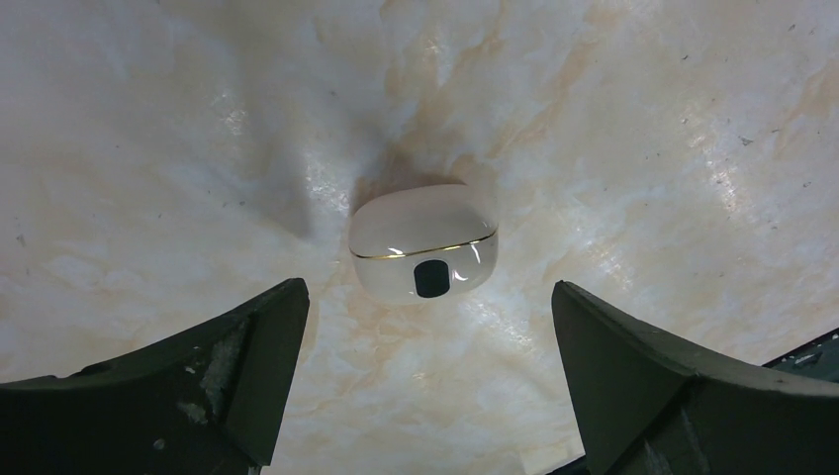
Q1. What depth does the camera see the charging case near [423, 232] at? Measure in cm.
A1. 13.8 cm.

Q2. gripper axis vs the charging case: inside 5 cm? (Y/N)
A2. Y.

